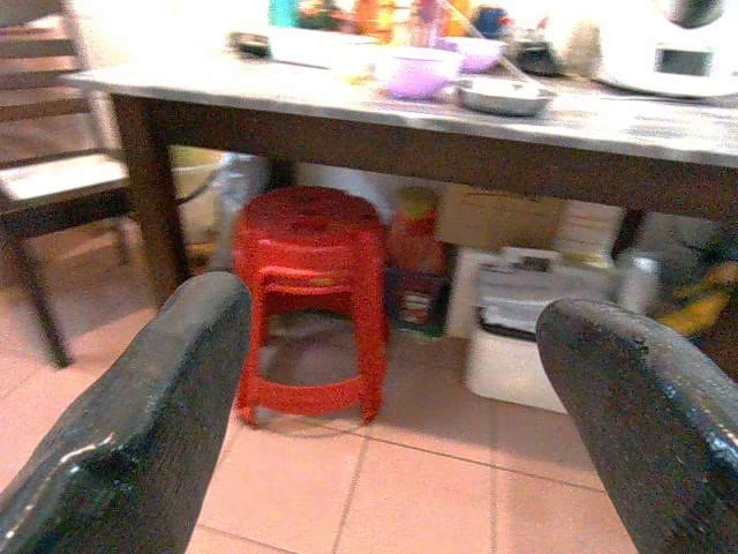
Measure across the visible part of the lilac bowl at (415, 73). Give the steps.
Real size ≈ 12.6 cm
Opposite edges: (375, 73), (458, 73)
Size in the image = 458 - 375 = 83 px
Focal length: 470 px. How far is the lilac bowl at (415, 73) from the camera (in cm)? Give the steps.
Distance from the camera = focal length × real size / size in the image = 470 × 12.6 / 83 = 71.3 cm
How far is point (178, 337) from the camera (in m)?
0.072
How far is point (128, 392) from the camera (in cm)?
6.2
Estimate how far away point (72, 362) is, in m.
1.186
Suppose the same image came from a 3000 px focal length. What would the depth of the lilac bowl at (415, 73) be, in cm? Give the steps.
Distance from the camera = focal length × real size / size in the image = 3000 × 12.6 / 83 = 455.4 cm
